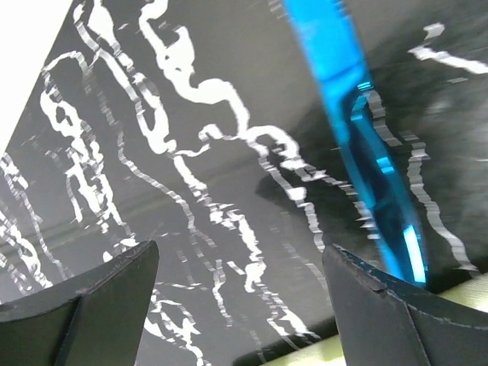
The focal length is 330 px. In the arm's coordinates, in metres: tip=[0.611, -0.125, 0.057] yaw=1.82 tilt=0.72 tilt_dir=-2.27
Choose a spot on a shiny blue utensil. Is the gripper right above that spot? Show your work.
Shiny blue utensil: pixel (322, 25)
Going straight down, the gripper lands at: (274, 224)
Error right in the image ~ 0.021 m
Error up in the image ~ 0.097 m
Image right, in the arm's axes = (cos(yaw), sin(yaw)) = (cos(1.82), sin(1.82)) = (-0.247, 0.969)
Image up, in the arm's axes = (-sin(yaw), cos(yaw)) = (-0.969, -0.247)
Move = error right * image right + error up * image up = 0.021 * (-0.247, 0.969) + 0.097 * (-0.969, -0.247) = (-0.099, -0.004) m
New position = tip + move = (0.611, -0.125) + (-0.099, -0.004) = (0.512, -0.129) m
Distance to move = sqrt((-0.099)**2 + (-0.004)**2) = 0.099 m
Lined up (within 0.02 m)? 0.099 >= 0.02, so no
